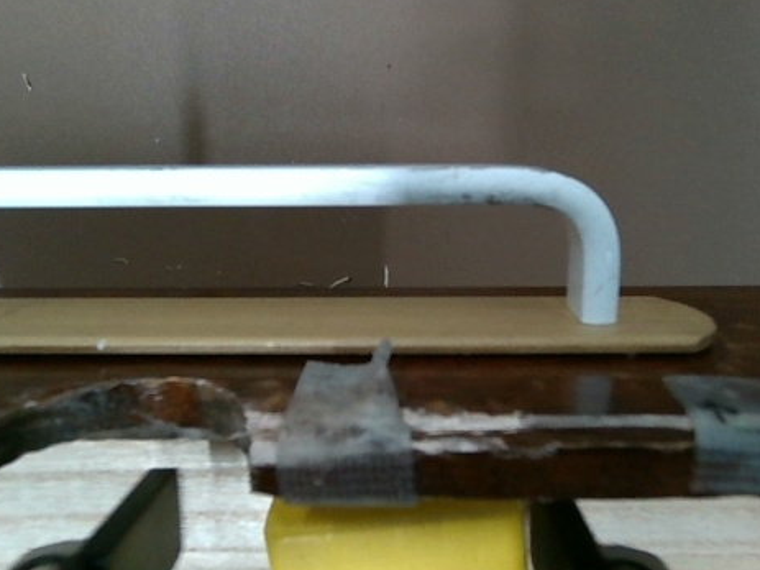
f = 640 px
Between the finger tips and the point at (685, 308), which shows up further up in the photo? the point at (685, 308)
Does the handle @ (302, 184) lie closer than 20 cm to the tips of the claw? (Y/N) Y
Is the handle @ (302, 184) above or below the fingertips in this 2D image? above
